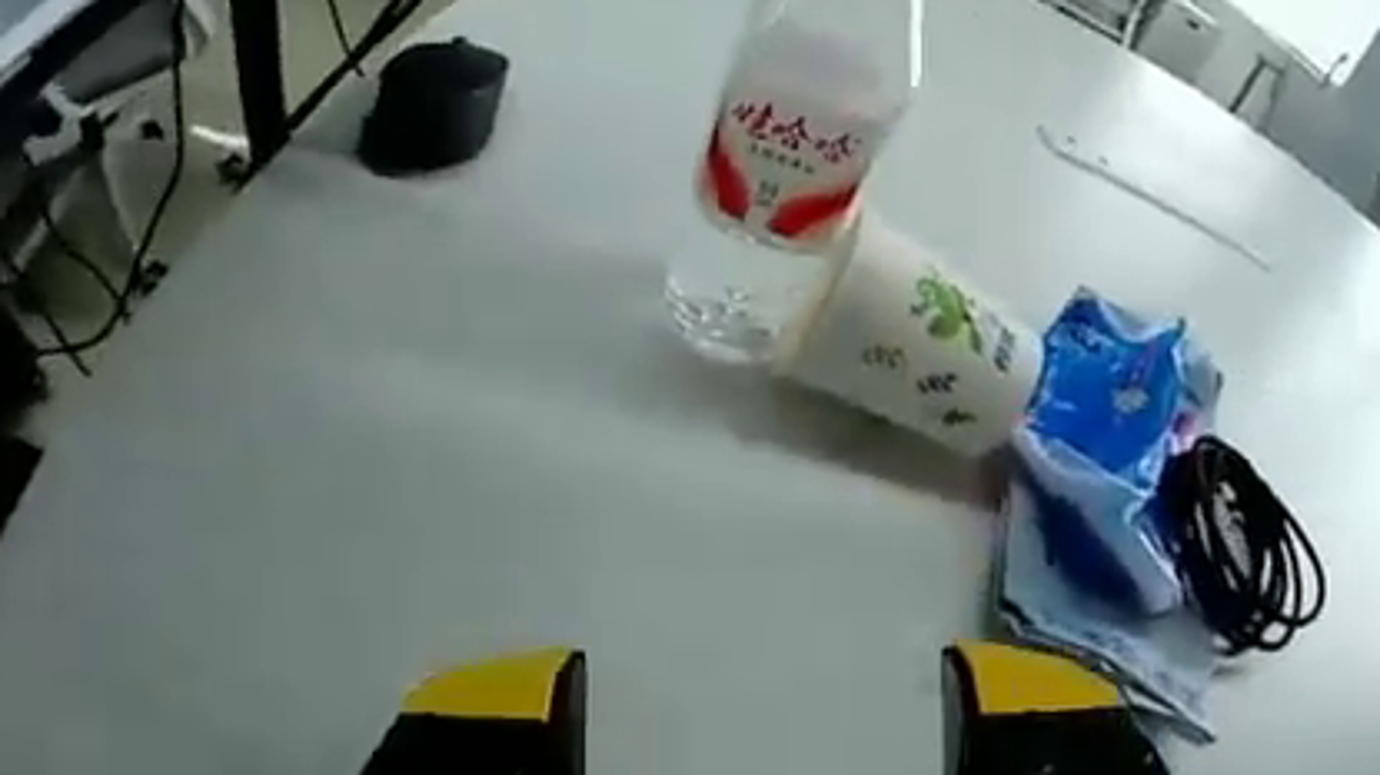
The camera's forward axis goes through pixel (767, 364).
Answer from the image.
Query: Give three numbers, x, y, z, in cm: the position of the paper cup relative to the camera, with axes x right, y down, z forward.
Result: 4.0, -0.3, 21.6
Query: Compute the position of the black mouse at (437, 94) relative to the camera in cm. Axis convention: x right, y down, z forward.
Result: -13.8, -10.6, 25.9
